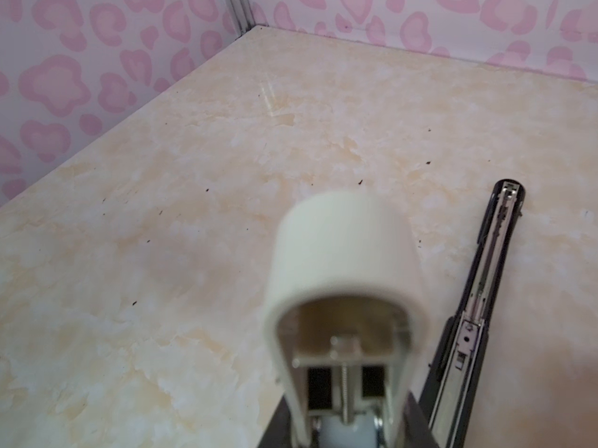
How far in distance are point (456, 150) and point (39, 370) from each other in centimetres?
46.6

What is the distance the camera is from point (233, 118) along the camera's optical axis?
502mm

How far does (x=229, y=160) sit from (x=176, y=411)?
0.279 m

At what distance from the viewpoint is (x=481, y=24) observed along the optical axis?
440mm

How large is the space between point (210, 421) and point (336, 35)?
0.625 meters

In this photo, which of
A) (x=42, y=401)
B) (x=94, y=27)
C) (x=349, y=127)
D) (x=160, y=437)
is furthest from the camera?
(x=94, y=27)

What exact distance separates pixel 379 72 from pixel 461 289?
14.07 inches

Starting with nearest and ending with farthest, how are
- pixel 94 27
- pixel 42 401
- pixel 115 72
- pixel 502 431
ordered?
pixel 502 431, pixel 42 401, pixel 94 27, pixel 115 72

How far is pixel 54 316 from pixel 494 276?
16.47 inches

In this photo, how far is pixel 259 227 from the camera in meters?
0.359

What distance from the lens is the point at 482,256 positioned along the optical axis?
0.242 m

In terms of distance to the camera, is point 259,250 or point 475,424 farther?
point 259,250

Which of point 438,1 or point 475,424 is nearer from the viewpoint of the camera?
point 475,424

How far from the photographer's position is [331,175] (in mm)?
379

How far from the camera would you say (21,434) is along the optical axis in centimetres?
29.1

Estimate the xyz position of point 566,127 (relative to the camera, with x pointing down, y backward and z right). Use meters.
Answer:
(-0.106, -0.330, 0.312)

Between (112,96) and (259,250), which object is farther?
(112,96)

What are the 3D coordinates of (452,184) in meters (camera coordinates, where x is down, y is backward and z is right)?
(-0.040, -0.325, 0.167)

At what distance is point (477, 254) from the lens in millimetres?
244

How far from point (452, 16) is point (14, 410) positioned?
0.668 metres

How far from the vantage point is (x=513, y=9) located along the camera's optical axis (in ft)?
1.318

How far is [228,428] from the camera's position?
9.76 inches

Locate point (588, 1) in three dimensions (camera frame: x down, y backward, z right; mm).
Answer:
(-257, -345, 355)
